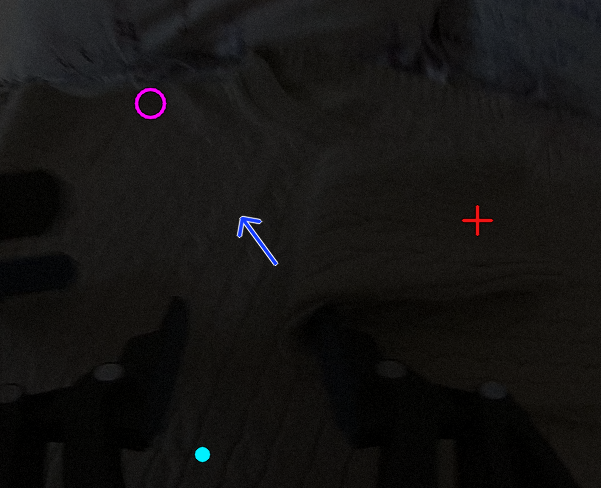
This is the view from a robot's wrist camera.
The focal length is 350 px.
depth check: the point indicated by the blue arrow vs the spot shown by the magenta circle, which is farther the spot shown by the magenta circle
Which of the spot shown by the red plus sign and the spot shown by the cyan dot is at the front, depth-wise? the spot shown by the cyan dot
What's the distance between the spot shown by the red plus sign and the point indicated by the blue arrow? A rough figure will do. about 12 centimetres
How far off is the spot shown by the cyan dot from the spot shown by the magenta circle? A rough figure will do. about 24 centimetres
